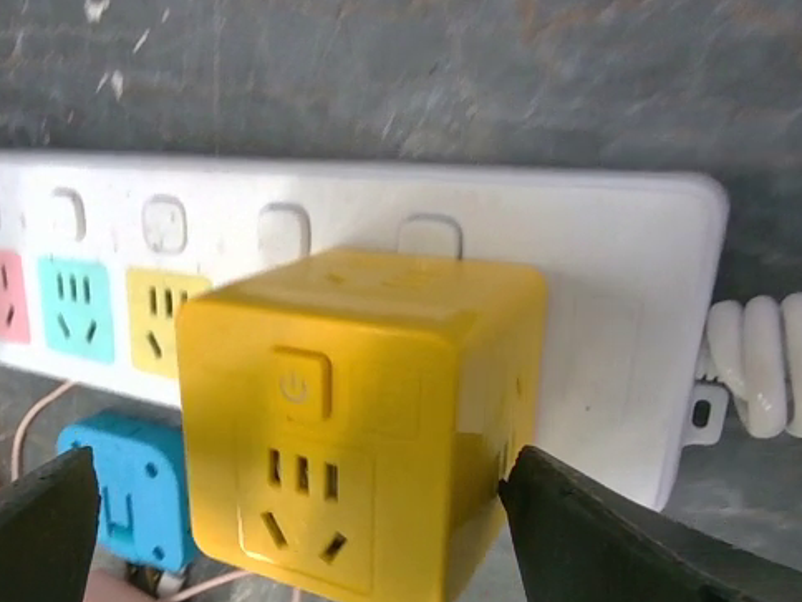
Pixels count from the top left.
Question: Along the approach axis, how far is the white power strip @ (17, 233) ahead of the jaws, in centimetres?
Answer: 11.3 cm.

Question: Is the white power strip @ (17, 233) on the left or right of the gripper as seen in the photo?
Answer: Left.

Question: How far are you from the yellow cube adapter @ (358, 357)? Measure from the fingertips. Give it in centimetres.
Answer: 3.9 cm.

